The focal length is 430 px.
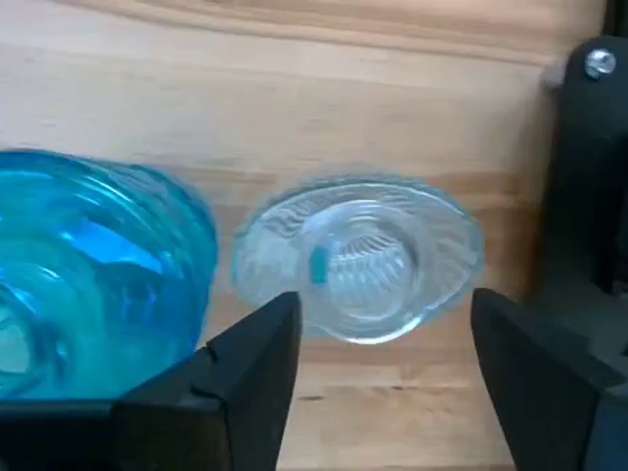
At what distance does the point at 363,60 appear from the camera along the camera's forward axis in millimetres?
161

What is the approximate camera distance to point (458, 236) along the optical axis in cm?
17.1

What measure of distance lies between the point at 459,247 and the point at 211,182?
0.104 m

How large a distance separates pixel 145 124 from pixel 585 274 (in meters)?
0.181

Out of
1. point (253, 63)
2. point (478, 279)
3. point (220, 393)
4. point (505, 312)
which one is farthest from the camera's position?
point (478, 279)

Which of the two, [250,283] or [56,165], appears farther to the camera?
[250,283]

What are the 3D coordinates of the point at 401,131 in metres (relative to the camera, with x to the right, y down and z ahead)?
(0.035, -0.041, 0.167)

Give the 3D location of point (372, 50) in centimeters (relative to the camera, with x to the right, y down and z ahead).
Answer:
(2.2, -7.0, 16.0)

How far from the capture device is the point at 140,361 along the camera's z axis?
11.4cm

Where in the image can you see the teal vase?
(51, 283)

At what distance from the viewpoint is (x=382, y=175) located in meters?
0.171

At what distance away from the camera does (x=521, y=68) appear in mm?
162

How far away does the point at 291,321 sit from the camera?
9.1 cm

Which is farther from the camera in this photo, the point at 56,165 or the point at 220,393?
the point at 56,165

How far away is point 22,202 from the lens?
0.098m

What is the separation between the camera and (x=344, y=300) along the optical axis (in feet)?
0.529

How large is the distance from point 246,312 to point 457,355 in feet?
0.319

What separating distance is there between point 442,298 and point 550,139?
8.0 cm

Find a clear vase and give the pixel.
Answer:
(359, 262)
